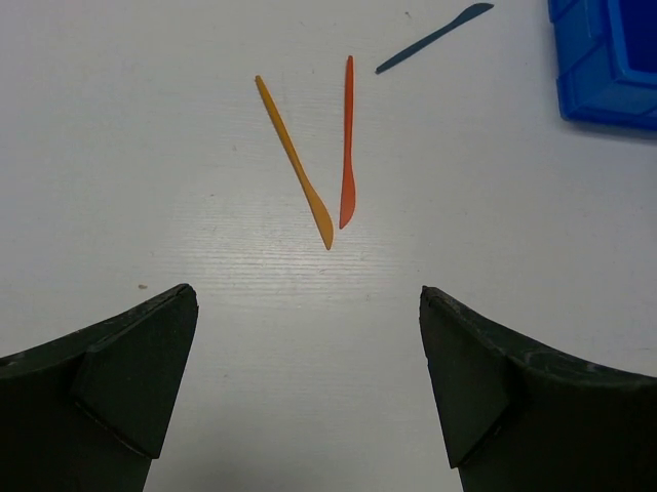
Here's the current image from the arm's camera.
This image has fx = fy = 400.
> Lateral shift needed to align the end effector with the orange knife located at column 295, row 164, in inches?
0.8 in to the left
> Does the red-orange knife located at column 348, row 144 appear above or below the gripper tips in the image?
above
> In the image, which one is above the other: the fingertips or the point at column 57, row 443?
the fingertips
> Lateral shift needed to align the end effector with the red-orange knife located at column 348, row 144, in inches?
1.2 in to the right
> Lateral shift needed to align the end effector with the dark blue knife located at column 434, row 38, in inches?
5.2 in to the right
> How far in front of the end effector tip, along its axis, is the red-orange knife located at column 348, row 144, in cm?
25.9 cm
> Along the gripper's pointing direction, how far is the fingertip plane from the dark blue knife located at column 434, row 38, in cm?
39.3 cm
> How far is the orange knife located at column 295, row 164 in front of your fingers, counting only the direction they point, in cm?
22.8 cm
